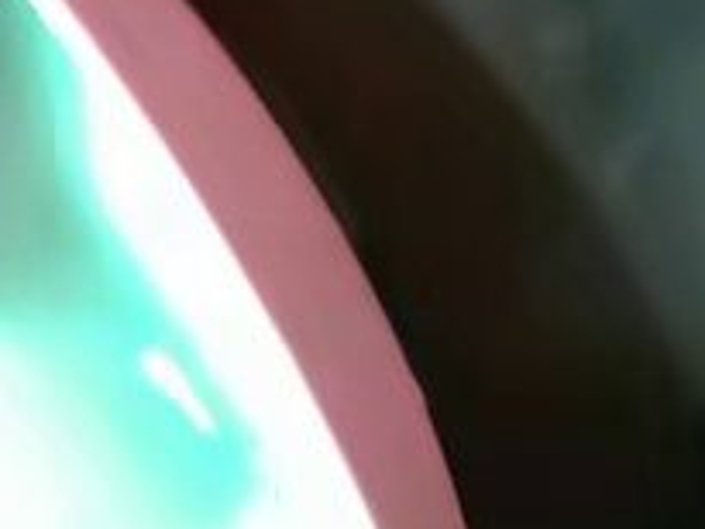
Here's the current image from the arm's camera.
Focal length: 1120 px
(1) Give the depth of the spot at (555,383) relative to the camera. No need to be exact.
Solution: about 8 centimeters
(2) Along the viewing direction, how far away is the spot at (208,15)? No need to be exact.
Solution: about 9 centimeters
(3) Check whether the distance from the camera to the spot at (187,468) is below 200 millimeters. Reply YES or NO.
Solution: YES
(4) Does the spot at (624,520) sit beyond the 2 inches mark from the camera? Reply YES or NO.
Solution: YES
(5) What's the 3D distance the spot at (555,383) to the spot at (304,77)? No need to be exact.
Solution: about 3 centimeters
